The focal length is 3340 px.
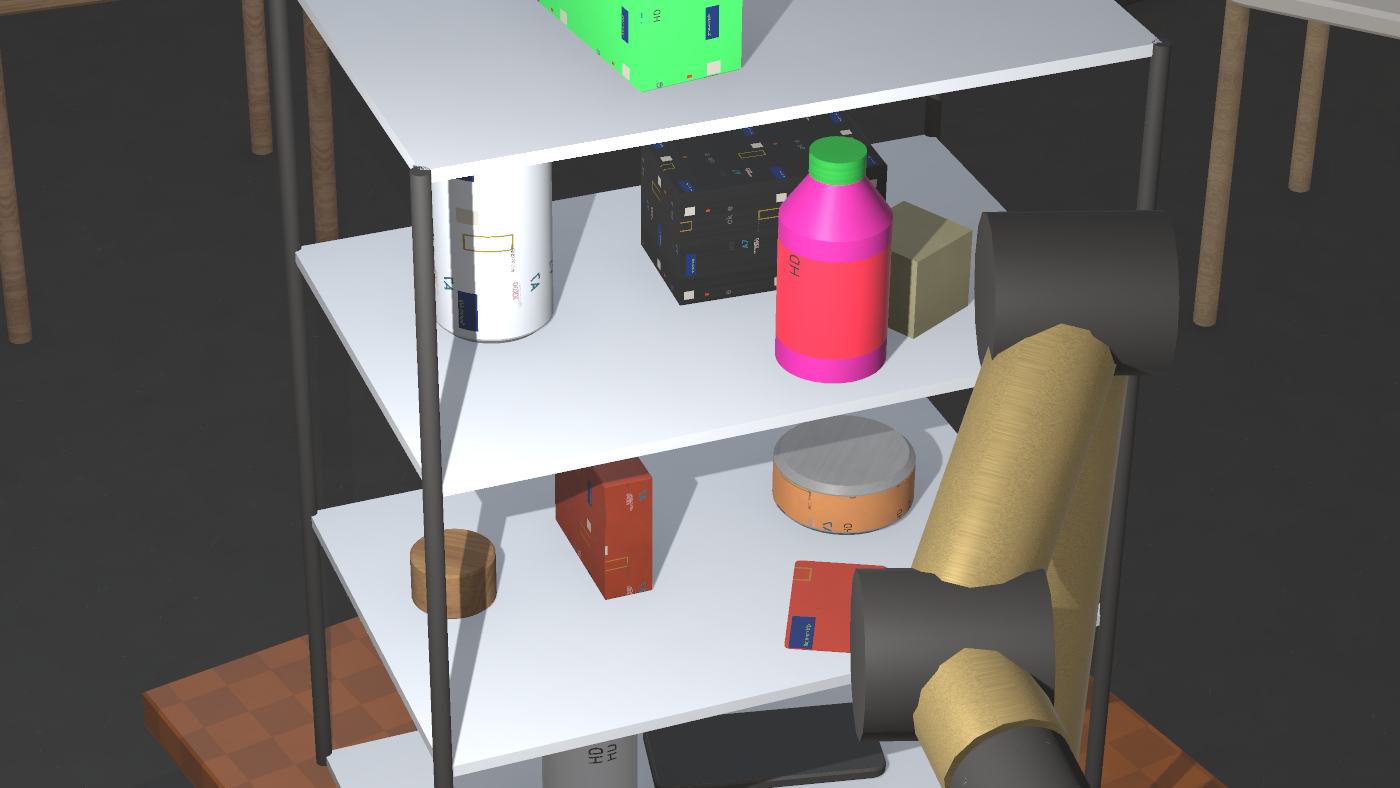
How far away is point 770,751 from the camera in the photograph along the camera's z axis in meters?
2.08

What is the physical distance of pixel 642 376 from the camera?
178.1 centimetres

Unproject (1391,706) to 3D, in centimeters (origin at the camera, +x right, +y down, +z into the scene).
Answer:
(70.9, 32.0, 342.5)

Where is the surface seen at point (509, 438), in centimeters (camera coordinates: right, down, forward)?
(-9.9, 2.3, 172.8)

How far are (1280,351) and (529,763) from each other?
2112mm

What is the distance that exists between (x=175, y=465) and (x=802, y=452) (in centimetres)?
190.6

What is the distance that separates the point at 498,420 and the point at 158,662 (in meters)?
1.80

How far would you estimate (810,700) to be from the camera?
2.14m

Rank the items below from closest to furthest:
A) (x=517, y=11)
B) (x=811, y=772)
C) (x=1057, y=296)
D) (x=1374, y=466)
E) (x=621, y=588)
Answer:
1. (x=1057, y=296)
2. (x=517, y=11)
3. (x=621, y=588)
4. (x=811, y=772)
5. (x=1374, y=466)

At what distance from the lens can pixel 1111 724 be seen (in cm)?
213.1

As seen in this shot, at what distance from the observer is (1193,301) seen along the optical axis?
4110mm

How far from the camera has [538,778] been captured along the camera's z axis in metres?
2.07

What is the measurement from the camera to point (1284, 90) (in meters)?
4.60

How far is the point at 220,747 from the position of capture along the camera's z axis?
2.10 m

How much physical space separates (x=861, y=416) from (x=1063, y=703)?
16.48 inches

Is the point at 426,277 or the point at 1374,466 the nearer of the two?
the point at 426,277

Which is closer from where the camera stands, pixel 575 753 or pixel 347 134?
pixel 575 753
